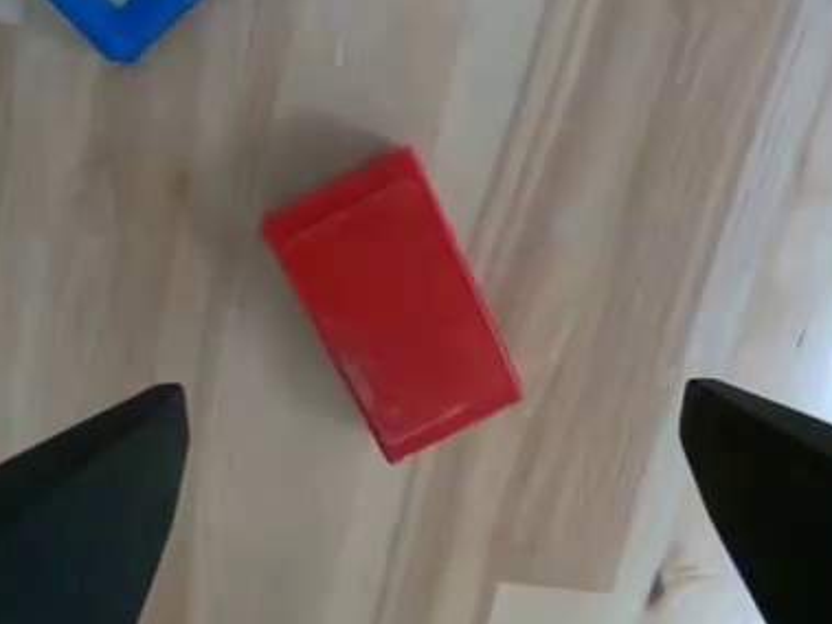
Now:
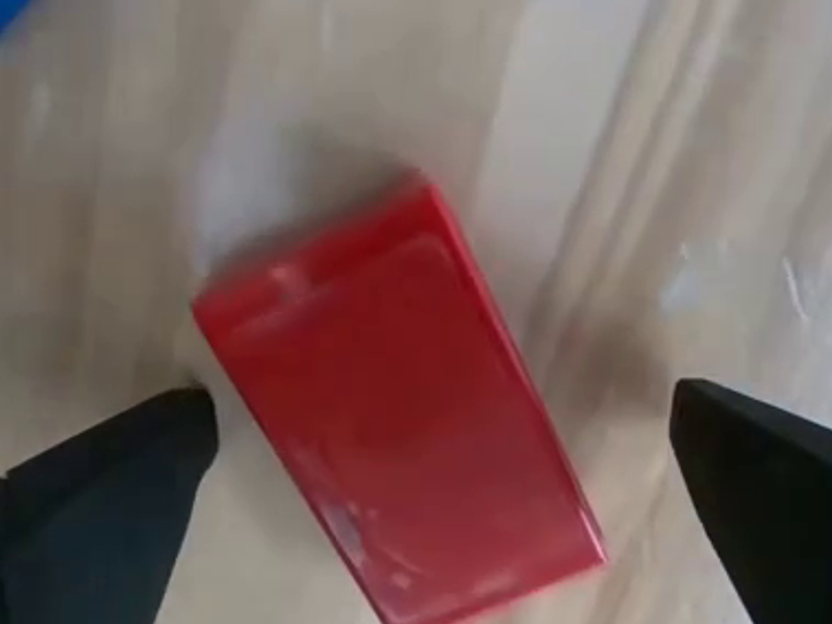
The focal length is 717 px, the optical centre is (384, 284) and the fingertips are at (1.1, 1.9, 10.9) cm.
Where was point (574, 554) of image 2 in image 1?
[505, 392]
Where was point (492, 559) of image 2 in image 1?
[453, 395]
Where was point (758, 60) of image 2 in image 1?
[600, 80]
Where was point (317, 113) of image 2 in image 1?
[333, 105]
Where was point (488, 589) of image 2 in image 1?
[452, 415]
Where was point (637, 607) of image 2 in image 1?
[550, 445]
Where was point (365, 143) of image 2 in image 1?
[363, 125]
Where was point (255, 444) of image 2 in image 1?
[289, 334]
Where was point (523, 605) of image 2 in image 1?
[475, 433]
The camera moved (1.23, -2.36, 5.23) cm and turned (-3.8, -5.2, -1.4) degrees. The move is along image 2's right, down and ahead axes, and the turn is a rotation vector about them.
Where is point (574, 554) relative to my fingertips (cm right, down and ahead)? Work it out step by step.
Match in image 1: (505, 392)
Lens distortion: small
Without the rotation = (505, 392) rotated by (3.8, 5.2, 1.4) degrees = (570, 349)
Shift in y = 349 - 554 = -205 px
Pixels from centre = 349 - 284 = 65 px
Depth = (focal length * move down - pixels from centre * move ahead) / shift = (717 * (-2.36) - 65 * 5.23) / (-205) = (-1692.12 - 339.95) / (-205) = -2032.07 / (-205) = 9.9 cm
Right of the camera = (x - centre x) * depth / focal length = (574 - 384) * 9.9 / 717 = 2.6 cm
Down from the camera = (y - centre y) * depth / focal length = (554 - 284) * 9.9 / 717 = 3.7 cm
Offset = (right, down, depth) - fingertips = (2.6, 3.7, 9.9) - (1.1, 1.9, 10.9) = (1.5, 1.8, -1.0) cm
Would closing now pinch that exact spot? maybe
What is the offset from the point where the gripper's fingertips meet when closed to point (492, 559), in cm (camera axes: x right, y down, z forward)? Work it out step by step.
Match in image 1: (453, 395)
Lens distortion: small
Without the rotation = (453, 395) rotated by (3.8, 5.2, 1.4) degrees = (516, 350)
Shift in y = 350 - 559 = -209 px
Pixels from centre = 350 - 284 = 66 px
Depth = (focal length * move down - pixels from centre * move ahead) / shift = (717 * (-2.36) - 66 * 5.23) / (-209) = (-1692.12 - 345.18) / (-209) = -2037.3 / (-209) = 9.7 cm
Right of the camera = (x - centre x) * depth / focal length = (492 - 384) * 9.7 / 717 = 1.5 cm
Down from the camera = (y - centre y) * depth / focal length = (559 - 284) * 9.7 / 717 = 3.7 cm
Offset = (right, down, depth) - fingertips = (1.5, 3.7, 9.7) - (1.1, 1.9, 10.9) = (0.4, 1.8, -1.2) cm
Would closing now pinch that exact spot? maybe
